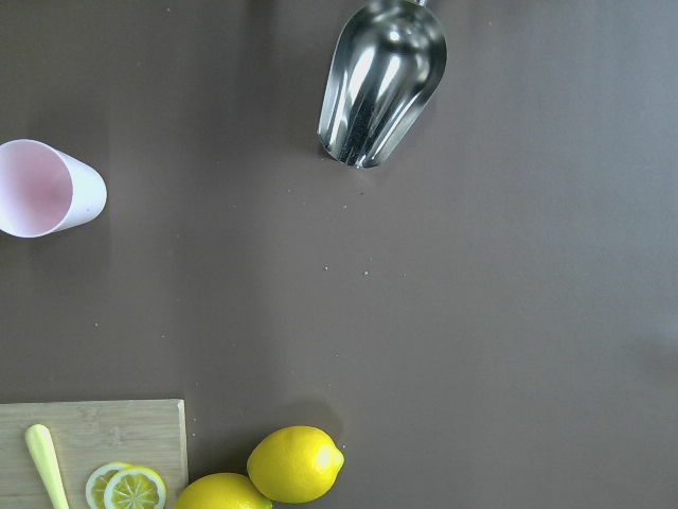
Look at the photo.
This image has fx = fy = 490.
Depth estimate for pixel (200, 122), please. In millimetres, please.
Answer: 462mm from the camera.
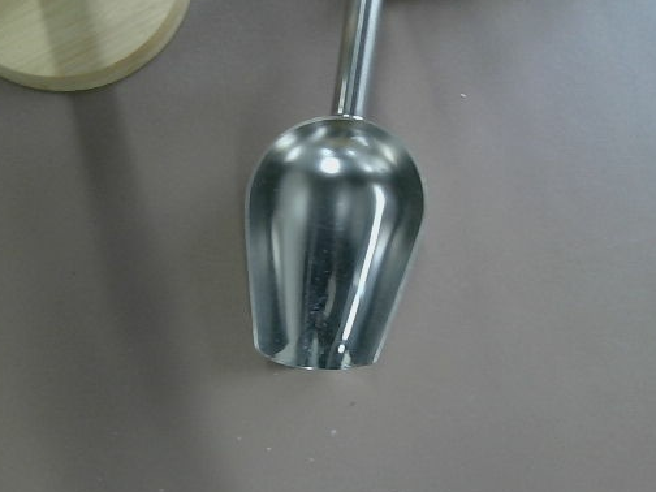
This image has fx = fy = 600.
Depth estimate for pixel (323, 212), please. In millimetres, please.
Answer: 325mm from the camera.
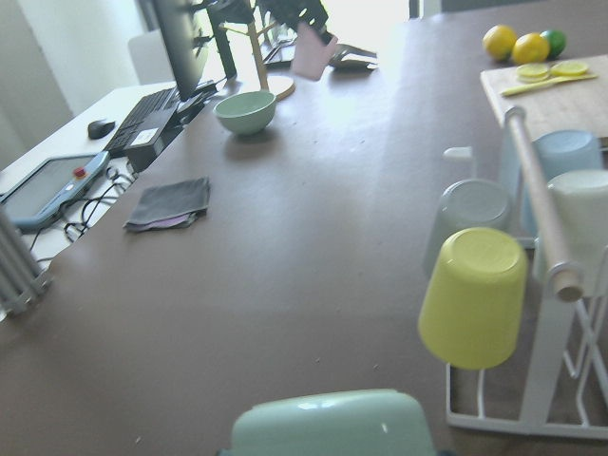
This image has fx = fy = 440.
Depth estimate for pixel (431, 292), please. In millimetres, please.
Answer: 335mm from the camera.
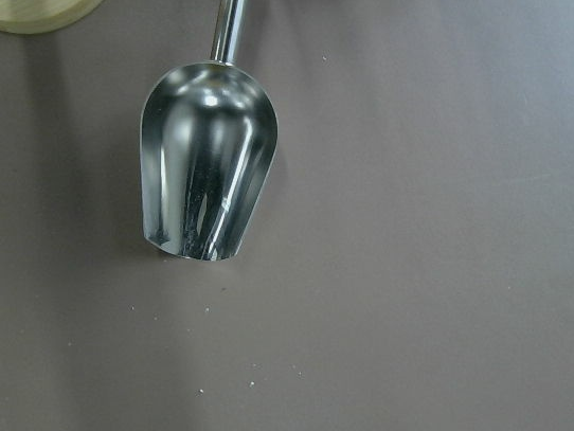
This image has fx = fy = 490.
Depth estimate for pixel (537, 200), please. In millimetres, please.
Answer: 398mm from the camera.
